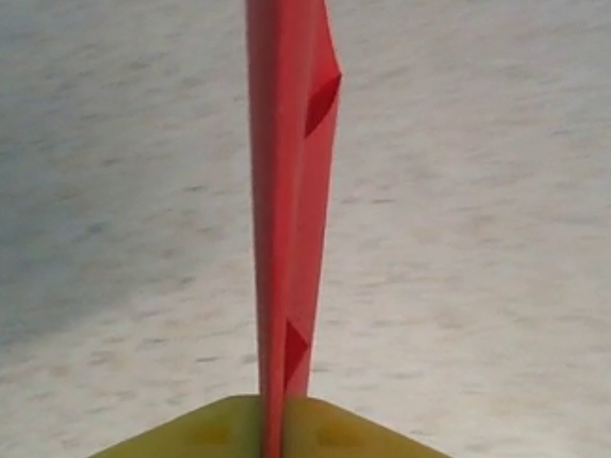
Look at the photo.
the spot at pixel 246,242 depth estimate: 280 mm.
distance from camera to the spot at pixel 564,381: 291 mm.
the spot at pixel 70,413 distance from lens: 256 mm.
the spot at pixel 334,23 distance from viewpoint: 304 mm.
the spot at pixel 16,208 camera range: 266 mm.
